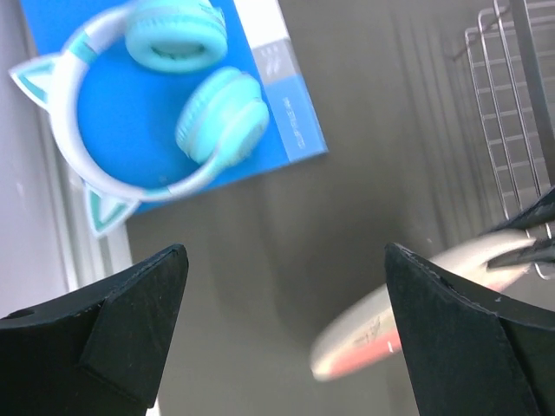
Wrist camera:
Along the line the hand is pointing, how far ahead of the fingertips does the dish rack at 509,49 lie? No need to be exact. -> About 34 cm along the axis.
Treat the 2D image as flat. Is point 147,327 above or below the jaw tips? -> In the 2D image, point 147,327 is below the jaw tips.
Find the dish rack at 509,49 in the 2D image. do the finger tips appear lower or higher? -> The finger tips are lower in the 2D image.
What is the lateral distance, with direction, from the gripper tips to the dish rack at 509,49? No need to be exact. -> Something like 28 cm to the right.
